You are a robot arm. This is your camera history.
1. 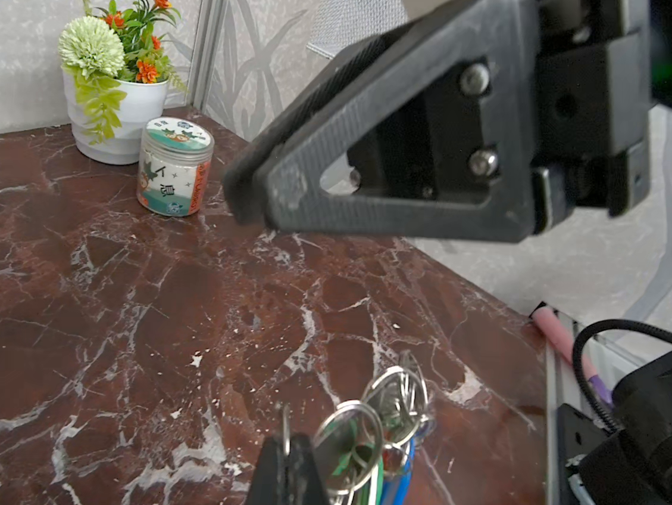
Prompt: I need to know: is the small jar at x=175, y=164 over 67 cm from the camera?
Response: Nope

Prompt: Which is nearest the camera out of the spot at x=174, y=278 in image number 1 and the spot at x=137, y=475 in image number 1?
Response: spot at x=137, y=475 in image number 1

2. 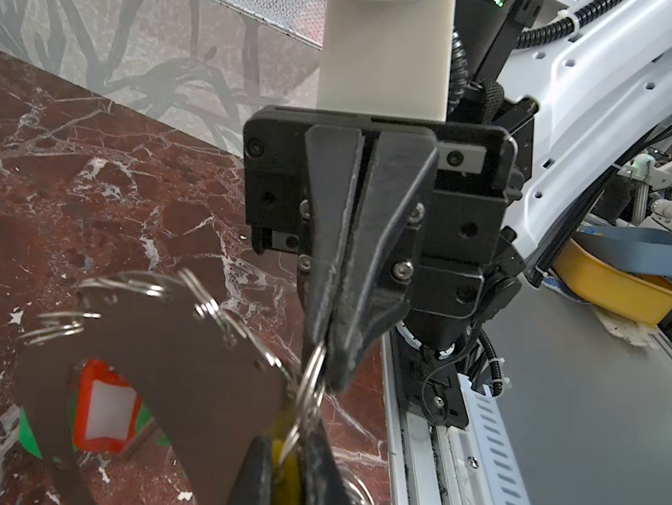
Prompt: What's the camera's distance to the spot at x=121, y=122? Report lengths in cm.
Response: 55.1

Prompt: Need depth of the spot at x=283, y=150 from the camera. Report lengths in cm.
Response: 15.3

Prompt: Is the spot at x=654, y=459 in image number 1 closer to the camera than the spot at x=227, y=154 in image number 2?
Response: Yep

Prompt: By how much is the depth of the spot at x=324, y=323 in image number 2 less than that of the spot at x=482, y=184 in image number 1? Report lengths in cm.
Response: 2.3

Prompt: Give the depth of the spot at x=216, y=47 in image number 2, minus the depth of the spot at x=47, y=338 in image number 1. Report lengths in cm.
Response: 31.0

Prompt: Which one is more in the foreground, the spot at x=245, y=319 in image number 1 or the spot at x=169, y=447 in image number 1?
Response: spot at x=169, y=447 in image number 1

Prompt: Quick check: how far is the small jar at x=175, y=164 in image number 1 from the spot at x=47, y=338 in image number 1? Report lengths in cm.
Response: 21.4

